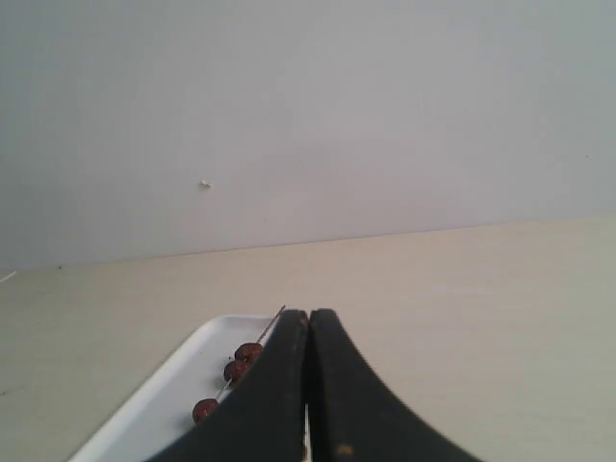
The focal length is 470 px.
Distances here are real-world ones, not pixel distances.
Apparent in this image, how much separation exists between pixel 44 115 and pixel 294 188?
45.0cm

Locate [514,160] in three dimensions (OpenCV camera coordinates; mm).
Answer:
(267, -67, 611)

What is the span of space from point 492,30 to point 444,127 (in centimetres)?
12.5

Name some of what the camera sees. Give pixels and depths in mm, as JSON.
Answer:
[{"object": "dates", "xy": [236, 368], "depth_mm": 467}]

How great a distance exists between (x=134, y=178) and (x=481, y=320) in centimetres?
59.9

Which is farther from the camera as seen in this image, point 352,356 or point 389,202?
point 389,202

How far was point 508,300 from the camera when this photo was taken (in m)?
0.496

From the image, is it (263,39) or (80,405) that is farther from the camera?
(263,39)

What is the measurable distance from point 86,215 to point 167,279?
241 mm

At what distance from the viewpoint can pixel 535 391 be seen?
0.381 metres

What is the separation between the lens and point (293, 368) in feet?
0.286

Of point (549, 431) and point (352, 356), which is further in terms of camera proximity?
point (549, 431)

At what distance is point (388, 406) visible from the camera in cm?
7.5

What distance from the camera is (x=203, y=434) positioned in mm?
67

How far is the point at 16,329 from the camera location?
727 mm

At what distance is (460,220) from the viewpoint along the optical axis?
2.192 feet

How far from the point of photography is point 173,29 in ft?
2.214

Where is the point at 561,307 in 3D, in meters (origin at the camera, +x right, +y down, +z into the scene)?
(0.249, 0.093, 0.466)
